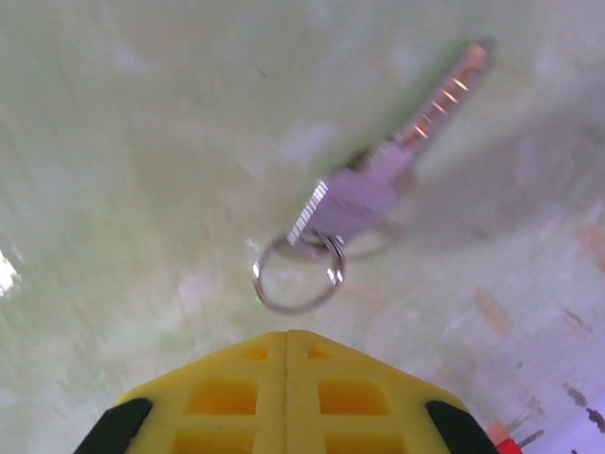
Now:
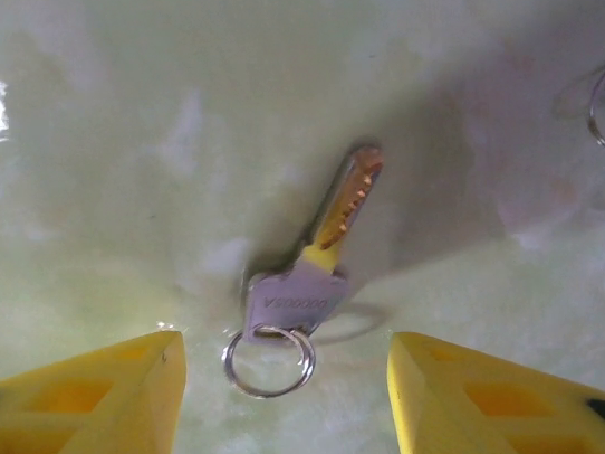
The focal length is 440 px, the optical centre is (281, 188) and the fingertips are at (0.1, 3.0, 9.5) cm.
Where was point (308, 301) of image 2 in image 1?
[363, 208]
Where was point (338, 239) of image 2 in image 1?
[415, 145]
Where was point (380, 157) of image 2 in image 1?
[482, 61]
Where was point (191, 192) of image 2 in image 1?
[314, 51]
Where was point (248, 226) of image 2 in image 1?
[343, 110]
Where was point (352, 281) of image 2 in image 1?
[395, 195]
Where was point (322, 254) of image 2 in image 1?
[397, 157]
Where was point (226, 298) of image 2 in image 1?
[284, 193]
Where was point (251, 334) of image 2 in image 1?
[296, 240]
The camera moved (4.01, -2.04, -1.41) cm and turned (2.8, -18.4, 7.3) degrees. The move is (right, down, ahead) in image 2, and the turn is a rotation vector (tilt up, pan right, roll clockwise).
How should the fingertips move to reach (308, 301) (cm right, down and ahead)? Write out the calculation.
Same point in image 1: (363, 208)
Lens distortion: small
Corrected for the turn = (363, 208) rotated by (-2.8, 18.4, -7.3) degrees = (528, 212)
Disparity in x = 528 - 308 = 220 px
Pixels from centre = 528 - 281 = 247 px
Depth = (focal length × move right - pixels from centre × move ahead) / disparity = (440 × 4.01 - 247 × (-1.41)) / 220 = (1764.4 - (-348.27)) / 220 = 2112.67 / 220 = 9.6 cm
Right of the camera = (x - centre x) × depth / focal length = (308 - 281) × 9.6 / 440 = 0.6 cm
Down from the camera = (y - centre y) × depth / focal length = (301 - 188) × 9.6 / 440 = 2.5 cm
Offset = (right, down, depth) - fingertips = (0.6, 2.5, 9.6) - (0.1, 3.0, 9.5) = (0.5, -0.5, 0.1) cm
Between the fingers? yes
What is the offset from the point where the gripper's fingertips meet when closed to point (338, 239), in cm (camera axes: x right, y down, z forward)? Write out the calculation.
Same point in image 1: (415, 145)
Lens distortion: small
Corrected for the turn = (415, 145) rotated by (-2.8, 18.4, -7.3) degrees = (584, 132)
Disparity in x = 584 - 338 = 246 px
Pixels from centre = 584 - 281 = 303 px
Depth = (focal length × move right - pixels from centre × move ahead) / disparity = (440 × 4.01 - 303 × (-1.41)) / 246 = (1764.4 - (-427.23)) / 246 = 2191.63 / 246 = 8.9 cm
Right of the camera = (x - centre x) × depth / focal length = (338 - 281) × 8.9 / 440 = 1.2 cm
Down from the camera = (y - centre y) × depth / focal length = (239 - 188) × 8.9 / 440 = 1.0 cm
Offset = (right, down, depth) - fingertips = (1.2, 1.0, 8.9) - (0.1, 3.0, 9.5) = (1.1, -2.0, -0.6) cm
Between the fingers? no
